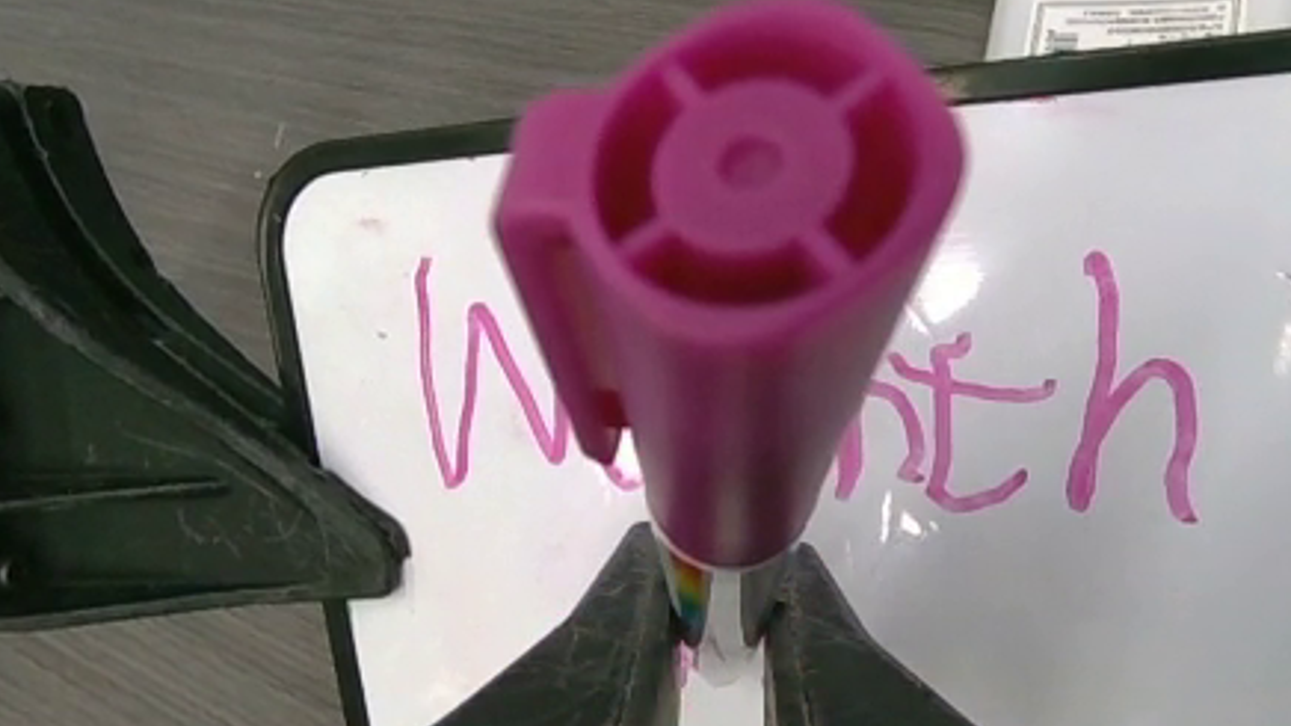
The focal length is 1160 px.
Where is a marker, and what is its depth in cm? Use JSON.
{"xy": [718, 220], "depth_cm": 4.9}
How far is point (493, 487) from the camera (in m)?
0.21
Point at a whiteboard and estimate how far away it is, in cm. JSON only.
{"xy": [1268, 434], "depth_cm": 16.3}
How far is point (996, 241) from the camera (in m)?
0.17
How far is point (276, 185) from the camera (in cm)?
21.1
